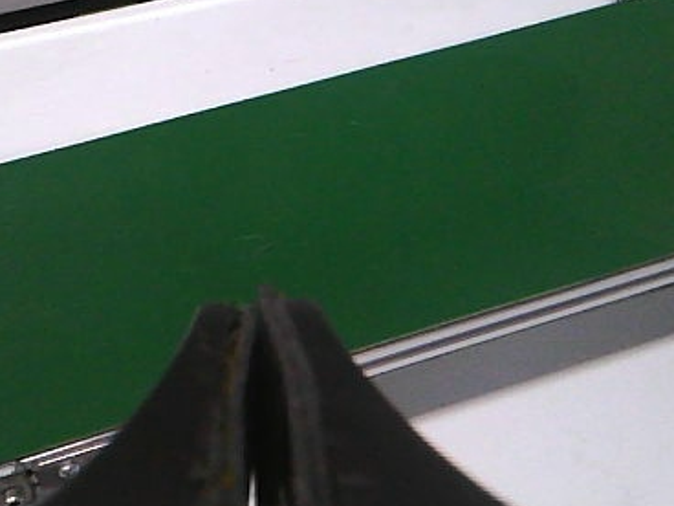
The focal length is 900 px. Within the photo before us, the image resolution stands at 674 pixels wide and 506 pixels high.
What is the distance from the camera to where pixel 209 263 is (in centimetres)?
38.2

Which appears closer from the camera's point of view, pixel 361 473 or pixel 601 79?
pixel 361 473

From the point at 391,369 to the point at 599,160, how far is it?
13.8 cm

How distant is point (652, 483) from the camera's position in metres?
0.41

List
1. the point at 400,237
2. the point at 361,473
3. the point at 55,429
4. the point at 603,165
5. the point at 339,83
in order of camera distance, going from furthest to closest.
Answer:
the point at 339,83
the point at 603,165
the point at 400,237
the point at 55,429
the point at 361,473

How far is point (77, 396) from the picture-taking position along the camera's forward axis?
34.4 centimetres

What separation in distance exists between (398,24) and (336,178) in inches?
7.99

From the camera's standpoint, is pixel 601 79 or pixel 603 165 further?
pixel 601 79

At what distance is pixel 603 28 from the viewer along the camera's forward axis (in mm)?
468

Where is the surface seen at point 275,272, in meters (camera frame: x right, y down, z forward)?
(-0.026, 0.008, 0.379)

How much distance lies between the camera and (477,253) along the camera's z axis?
386mm

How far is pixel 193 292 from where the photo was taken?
14.69 inches

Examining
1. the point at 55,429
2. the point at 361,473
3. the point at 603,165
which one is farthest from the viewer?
the point at 603,165

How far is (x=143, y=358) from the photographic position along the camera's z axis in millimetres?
355

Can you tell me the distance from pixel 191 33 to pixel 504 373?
0.29 m

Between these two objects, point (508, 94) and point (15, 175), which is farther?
point (508, 94)

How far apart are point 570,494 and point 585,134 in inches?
6.18

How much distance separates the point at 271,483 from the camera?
0.11 metres

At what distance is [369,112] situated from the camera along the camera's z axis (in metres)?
0.43

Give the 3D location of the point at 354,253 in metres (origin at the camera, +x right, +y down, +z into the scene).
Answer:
(0.007, 0.000, 0.385)

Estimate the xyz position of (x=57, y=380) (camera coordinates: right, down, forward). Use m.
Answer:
(-0.108, 0.049, 0.348)

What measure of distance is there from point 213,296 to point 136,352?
39 mm

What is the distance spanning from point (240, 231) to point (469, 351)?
108 millimetres
